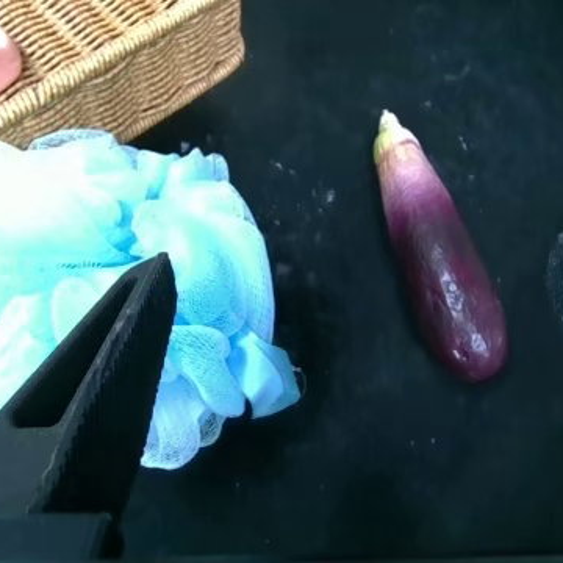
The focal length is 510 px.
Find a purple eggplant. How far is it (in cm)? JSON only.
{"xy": [457, 304], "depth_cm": 25.1}
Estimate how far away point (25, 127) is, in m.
0.23
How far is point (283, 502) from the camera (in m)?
0.24
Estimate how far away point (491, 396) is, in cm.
27.0
